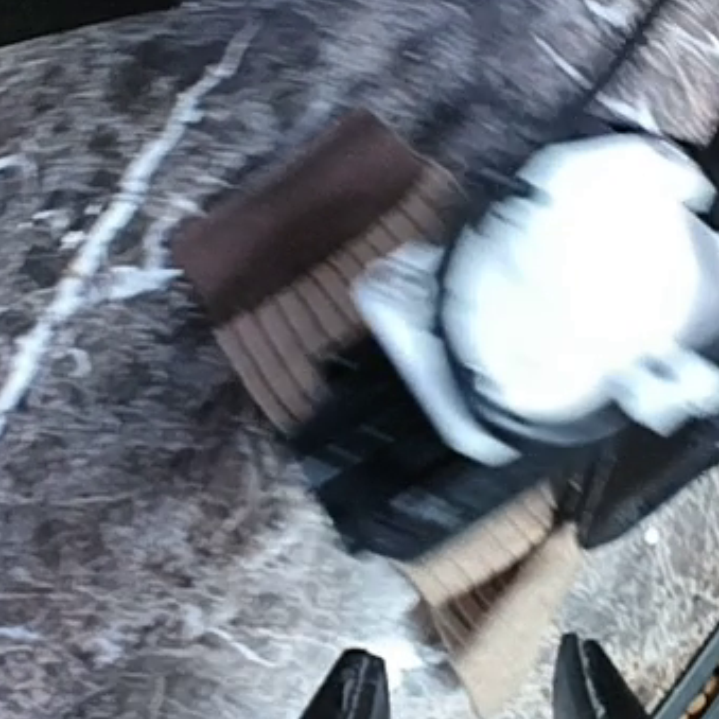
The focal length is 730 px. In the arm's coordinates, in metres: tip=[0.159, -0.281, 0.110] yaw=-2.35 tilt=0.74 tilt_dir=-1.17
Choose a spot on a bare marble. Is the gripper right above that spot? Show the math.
Bare marble: at (75, 584)
Spot straight below the gripper: (342, 577)
Gap right in the image ≈ -0.073 m
Gap up in the image ≈ -0.004 m
Image right, in the arm's axes = (cos(yaw), sin(yaw)) = (cos(-2.35), sin(-2.35)) = (-0.703, -0.711)
Image up, in the arm's axes = (-sin(yaw), cos(yaw)) = (0.711, -0.703)
Move = gap right × image right + gap up × image up = -0.073 × (-0.703, -0.711) + (-0.004) × (0.711, -0.703) = (0.048, 0.055) m
New position = tip + move = (0.159, -0.281) + (0.048, 0.055) = (0.207, -0.226) m
Length of the move = √(0.048² + 0.055²) = 0.073 m
Lined up (within 0.02 m)? 0.073 ≥ 0.02, so no
